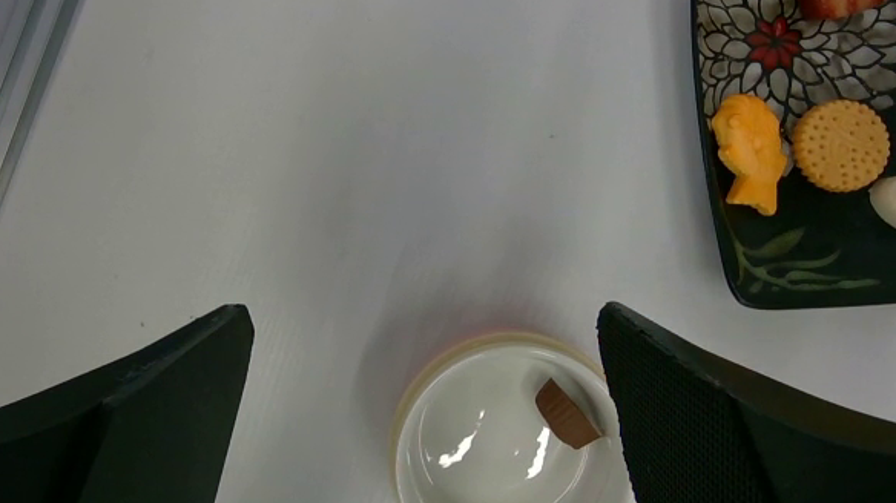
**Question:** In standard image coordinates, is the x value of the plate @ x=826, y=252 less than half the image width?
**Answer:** no

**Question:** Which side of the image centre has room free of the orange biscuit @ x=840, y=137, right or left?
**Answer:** left

